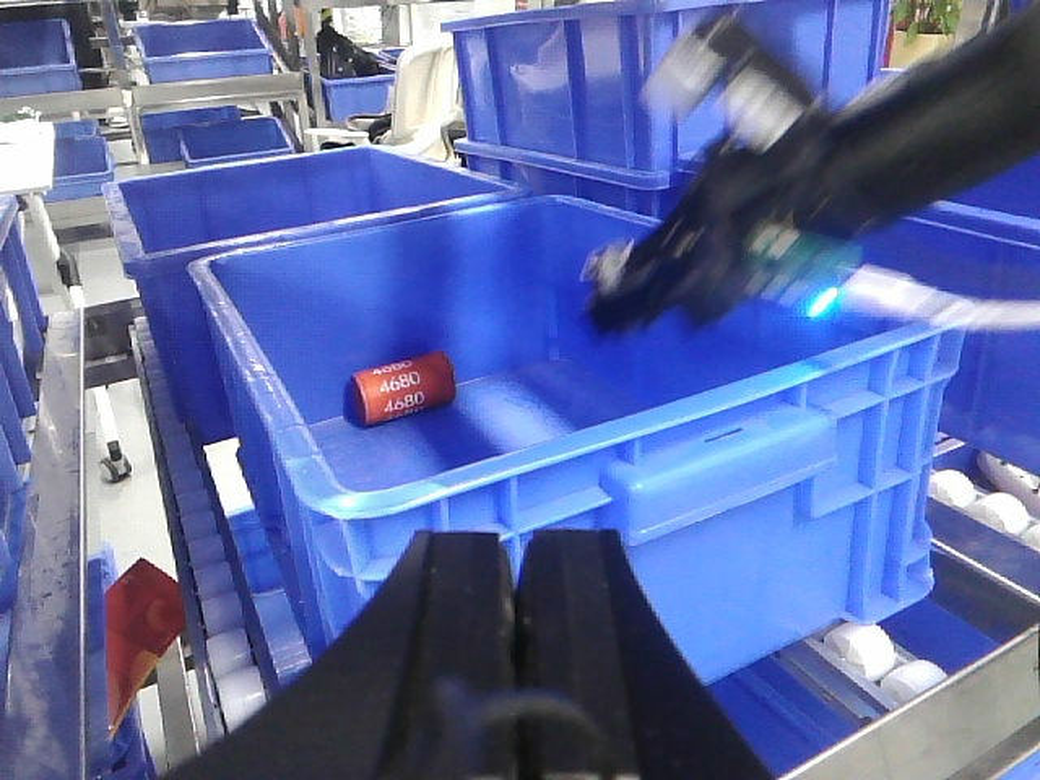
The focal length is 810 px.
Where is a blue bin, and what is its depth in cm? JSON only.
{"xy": [753, 447], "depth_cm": 32.7}
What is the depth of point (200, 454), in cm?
64.5
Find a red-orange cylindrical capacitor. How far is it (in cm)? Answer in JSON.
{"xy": [410, 385], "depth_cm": 66.0}
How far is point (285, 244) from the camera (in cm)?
63.7
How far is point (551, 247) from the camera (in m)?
0.71
